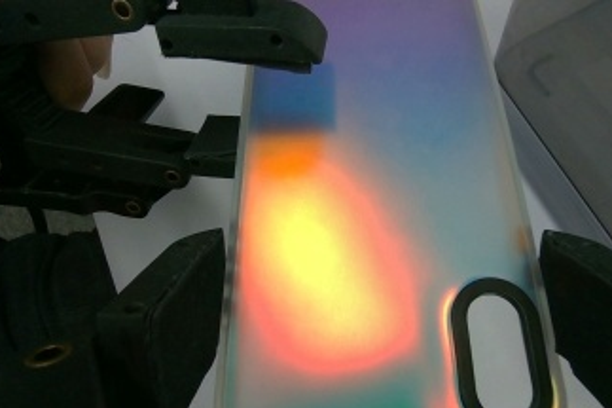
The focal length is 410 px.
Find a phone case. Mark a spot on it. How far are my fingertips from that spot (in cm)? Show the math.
Where the fingertips would meet: at (376, 251), depth ≈ 11.2 cm
Phone case: at (379, 232), depth ≈ 8.8 cm
Ahead = object depth - fingertip depth = 8.8 - 11.2 = -2.4 cm
Right of the fingertips ≈ -0.1 cm
Down from the fingertips ≈ -0.5 cm
Distance = sqrt(ahead^2 + right^2 + down^2) = sqrt((-2.4)^2 + (-0.1)^2 + (-0.5)^2) = 2.5 cm
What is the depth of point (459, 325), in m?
0.081
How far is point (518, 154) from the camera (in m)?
0.230
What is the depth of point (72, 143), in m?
0.127
